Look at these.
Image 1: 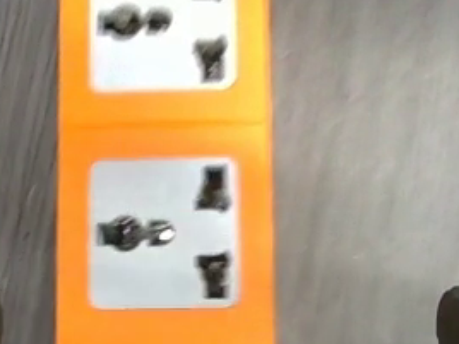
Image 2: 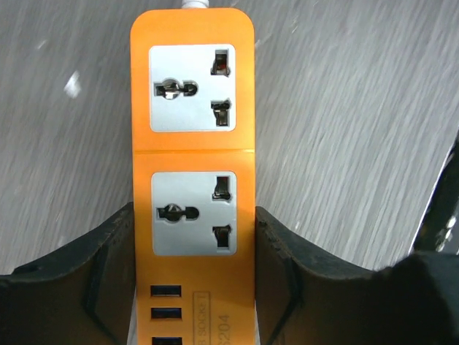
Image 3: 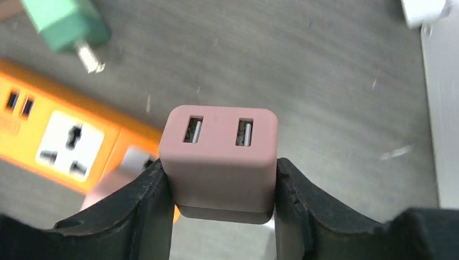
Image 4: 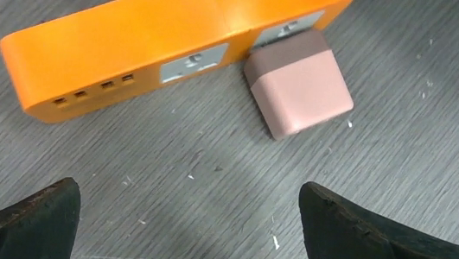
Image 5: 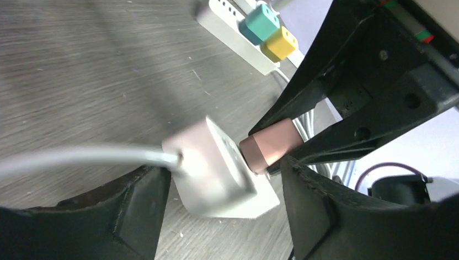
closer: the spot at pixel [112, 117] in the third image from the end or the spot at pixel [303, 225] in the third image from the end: The spot at pixel [303, 225] in the third image from the end.
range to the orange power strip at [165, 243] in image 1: 16.5 cm.
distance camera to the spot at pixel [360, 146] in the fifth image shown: 16.5 cm.
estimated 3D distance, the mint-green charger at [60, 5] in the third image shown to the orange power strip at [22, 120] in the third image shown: 7.3 cm.
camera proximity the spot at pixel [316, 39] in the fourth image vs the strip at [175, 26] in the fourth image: The strip at [175, 26] in the fourth image.
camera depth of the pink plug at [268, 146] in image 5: 17.8 cm.
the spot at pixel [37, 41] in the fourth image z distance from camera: 14.7 cm.
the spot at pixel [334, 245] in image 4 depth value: 11.4 cm.
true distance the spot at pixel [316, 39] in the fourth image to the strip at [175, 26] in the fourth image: 7.5 cm.
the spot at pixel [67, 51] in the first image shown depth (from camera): 17.4 cm.
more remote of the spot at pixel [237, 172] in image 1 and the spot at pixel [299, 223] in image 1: The spot at pixel [299, 223] in image 1.
